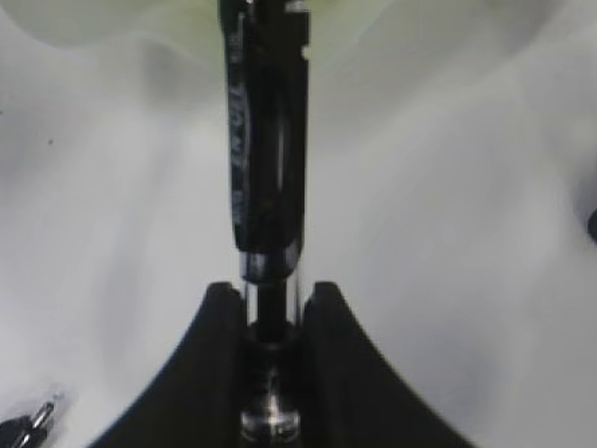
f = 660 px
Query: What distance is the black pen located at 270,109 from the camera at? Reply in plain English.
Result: The black pen located at 270,109 appears at a camera distance of 93 mm.
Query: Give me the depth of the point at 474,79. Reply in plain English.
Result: As far as I can tell, the point at 474,79 is 234 mm from the camera.
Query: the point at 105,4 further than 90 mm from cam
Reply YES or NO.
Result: YES
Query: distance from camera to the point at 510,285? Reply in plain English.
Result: The image puts the point at 510,285 at a depth of 230 mm.
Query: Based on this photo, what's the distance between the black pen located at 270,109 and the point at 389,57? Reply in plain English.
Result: The straight-line distance between the black pen located at 270,109 and the point at 389,57 is 154 mm.
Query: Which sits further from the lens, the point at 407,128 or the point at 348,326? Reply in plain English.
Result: Looking at the point at 348,326 and the point at 407,128, the one further back is the point at 407,128.
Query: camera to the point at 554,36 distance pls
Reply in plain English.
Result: The point at 554,36 appears at a camera distance of 233 mm.
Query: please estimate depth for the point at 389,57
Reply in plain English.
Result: In camera coordinates, the point at 389,57 has a depth of 236 mm.
